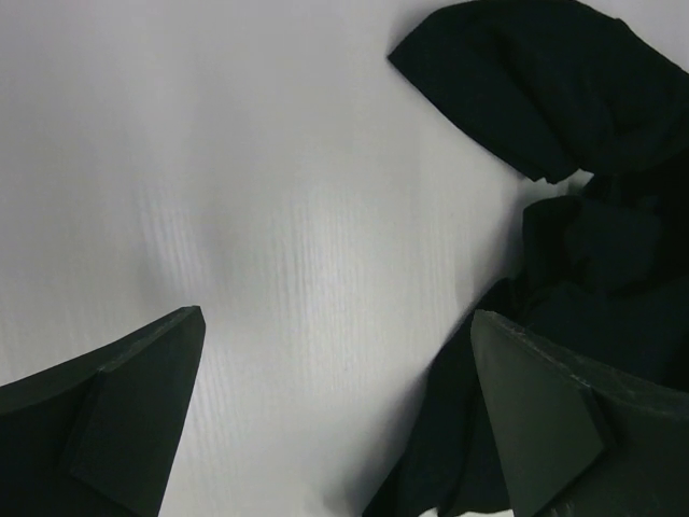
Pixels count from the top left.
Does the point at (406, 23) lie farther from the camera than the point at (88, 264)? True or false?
true
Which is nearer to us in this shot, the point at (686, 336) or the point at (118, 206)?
the point at (118, 206)
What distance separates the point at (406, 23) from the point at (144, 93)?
approximately 15.0 centimeters
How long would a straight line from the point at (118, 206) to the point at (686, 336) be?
approximately 41.1 centimeters
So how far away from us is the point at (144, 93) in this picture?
approximately 20.7 centimeters
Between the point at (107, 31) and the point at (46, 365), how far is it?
approximately 14.6 centimeters
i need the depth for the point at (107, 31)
approximately 19.9 centimeters
